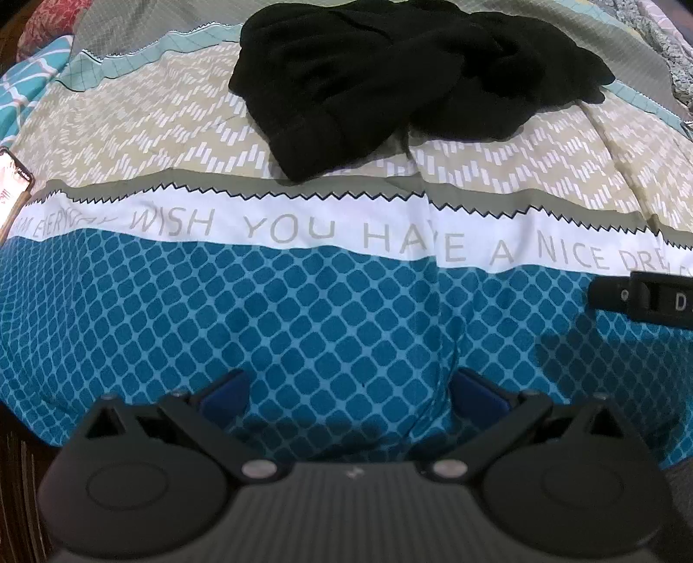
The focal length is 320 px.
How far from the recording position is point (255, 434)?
11.9 cm

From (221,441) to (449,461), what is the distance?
5.3 centimetres

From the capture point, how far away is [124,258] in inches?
5.65

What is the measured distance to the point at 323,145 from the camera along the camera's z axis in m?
0.170

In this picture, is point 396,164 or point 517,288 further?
point 396,164

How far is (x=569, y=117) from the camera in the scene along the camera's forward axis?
233 mm

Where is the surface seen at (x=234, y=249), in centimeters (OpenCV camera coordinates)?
(-6.1, -2.3, 15.3)

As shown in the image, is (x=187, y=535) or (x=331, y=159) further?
(x=331, y=159)

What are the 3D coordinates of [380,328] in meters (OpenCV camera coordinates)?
(0.011, 0.014, 0.139)

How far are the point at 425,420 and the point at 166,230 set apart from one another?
165 mm

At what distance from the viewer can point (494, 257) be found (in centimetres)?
16.4

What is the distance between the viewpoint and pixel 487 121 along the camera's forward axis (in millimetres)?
195

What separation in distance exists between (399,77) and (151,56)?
1.418ft

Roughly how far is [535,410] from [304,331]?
0.096 meters

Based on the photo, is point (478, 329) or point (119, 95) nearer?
point (478, 329)

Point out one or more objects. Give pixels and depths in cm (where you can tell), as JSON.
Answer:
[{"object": "phone", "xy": [13, 182]}, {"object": "crumpled black pants", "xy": [390, 82], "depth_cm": 15.5}]

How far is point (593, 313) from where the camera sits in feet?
0.455

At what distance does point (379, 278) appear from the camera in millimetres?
150
